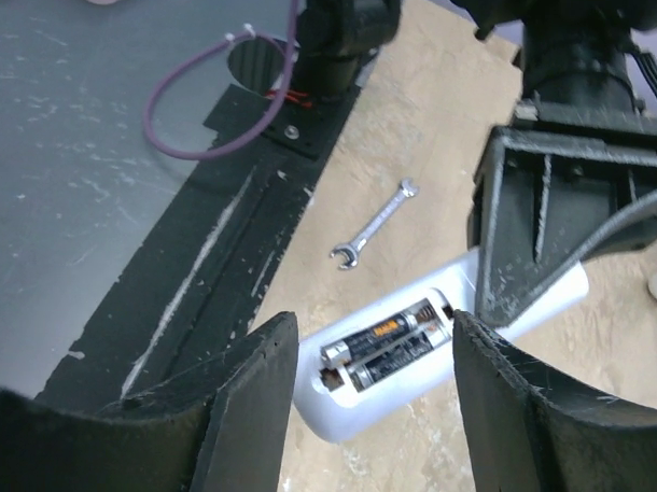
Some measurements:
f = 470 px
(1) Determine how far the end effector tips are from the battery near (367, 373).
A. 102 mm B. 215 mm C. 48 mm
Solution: C. 48 mm
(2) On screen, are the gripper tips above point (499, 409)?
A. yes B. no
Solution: A. yes
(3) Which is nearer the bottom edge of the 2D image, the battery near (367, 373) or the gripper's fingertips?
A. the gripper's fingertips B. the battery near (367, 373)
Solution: B. the battery near (367, 373)
